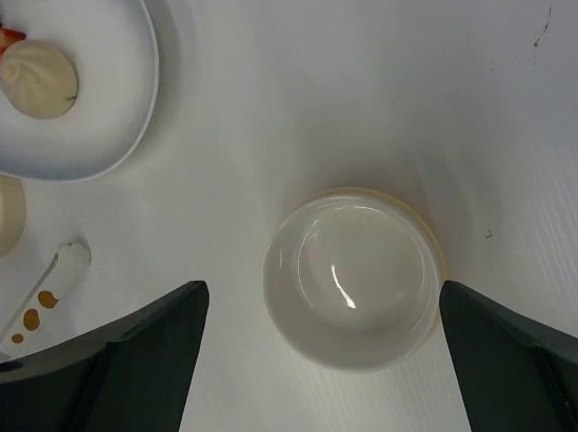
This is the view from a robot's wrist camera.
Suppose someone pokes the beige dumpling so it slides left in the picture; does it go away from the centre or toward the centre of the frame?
away from the centre

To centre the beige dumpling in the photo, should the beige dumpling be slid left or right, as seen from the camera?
right

